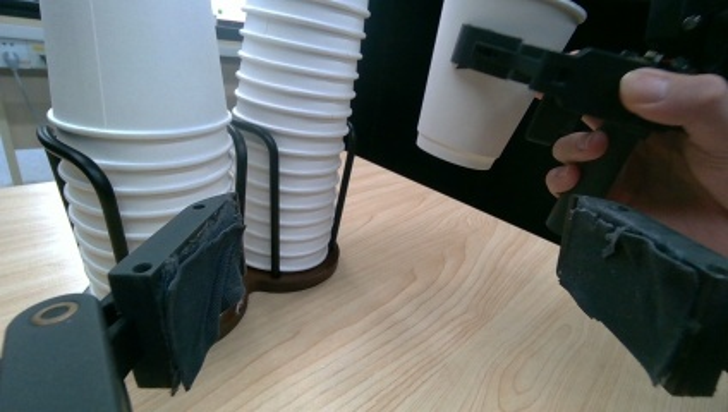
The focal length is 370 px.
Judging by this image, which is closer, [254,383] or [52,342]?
[52,342]

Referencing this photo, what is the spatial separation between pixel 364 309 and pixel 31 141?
4.915 feet

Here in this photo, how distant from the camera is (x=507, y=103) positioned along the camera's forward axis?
0.23m

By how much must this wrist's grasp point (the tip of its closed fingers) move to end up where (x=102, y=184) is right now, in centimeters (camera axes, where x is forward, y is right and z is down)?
(5.3, -12.8, -1.7)

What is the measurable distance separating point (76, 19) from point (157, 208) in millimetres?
87

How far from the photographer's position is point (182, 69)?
17.5cm

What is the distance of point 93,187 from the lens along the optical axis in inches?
6.98

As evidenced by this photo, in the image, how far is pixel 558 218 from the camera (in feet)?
0.81

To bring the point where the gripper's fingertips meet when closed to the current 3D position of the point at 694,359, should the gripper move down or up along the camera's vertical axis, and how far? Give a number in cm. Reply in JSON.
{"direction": "down", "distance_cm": 2.0}

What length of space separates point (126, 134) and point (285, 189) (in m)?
0.12

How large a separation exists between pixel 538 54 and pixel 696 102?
0.233 ft

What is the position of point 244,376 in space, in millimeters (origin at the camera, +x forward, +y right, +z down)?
(224, -72, 103)

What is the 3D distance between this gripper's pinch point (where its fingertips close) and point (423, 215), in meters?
0.36

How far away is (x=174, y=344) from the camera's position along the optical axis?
0.07 meters

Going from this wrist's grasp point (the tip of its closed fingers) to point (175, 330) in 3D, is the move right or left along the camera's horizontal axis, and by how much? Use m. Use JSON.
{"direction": "left", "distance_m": 0.045}

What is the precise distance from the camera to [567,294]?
0.35 meters

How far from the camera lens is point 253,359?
0.24 meters

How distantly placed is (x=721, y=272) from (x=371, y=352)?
21.9cm

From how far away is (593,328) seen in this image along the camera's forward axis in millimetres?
314

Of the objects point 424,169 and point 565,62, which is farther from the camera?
point 424,169

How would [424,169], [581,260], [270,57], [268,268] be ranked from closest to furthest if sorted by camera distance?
[581,260] → [270,57] → [268,268] → [424,169]

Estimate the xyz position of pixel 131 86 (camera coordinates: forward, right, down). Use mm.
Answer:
(164, -103, -53)

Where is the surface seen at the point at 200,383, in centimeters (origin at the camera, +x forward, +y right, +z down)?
(21.5, -9.5, 10.3)

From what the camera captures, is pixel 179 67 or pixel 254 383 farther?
pixel 254 383

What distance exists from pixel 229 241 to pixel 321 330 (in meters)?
0.19

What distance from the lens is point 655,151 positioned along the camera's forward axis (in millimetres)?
218

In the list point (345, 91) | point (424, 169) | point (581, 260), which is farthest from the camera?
point (424, 169)
